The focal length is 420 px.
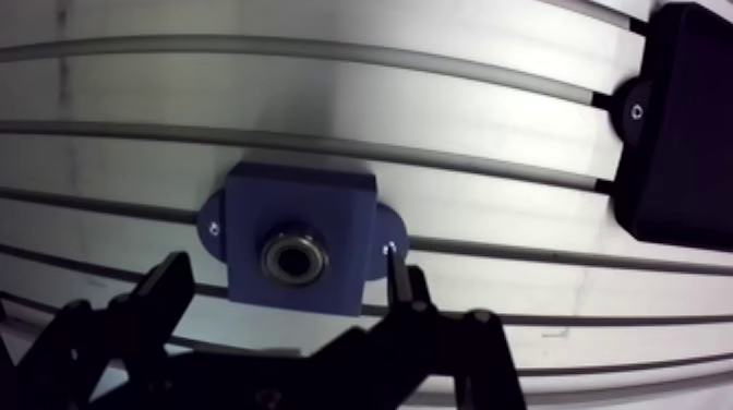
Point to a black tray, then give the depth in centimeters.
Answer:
(682, 131), 20.2 centimeters

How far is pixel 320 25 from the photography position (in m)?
0.19

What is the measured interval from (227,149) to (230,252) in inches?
2.16

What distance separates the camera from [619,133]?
0.676 ft

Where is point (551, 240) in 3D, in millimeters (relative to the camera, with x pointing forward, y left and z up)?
(237, -115, -15)

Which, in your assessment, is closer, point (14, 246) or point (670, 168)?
point (670, 168)

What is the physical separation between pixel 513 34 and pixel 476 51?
0.02m

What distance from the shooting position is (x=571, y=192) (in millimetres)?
225

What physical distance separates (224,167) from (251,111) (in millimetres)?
35

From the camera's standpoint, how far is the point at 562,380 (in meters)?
0.29

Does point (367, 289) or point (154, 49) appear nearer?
point (154, 49)

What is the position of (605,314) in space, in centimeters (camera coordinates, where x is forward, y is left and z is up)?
(26.1, -17.7, -7.2)

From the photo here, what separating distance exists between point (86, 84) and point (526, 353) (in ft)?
1.11

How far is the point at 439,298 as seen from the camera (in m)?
0.25

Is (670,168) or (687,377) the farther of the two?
(687,377)

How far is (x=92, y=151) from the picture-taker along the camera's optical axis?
0.702ft

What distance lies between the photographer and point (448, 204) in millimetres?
228

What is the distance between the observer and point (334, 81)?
0.20 meters
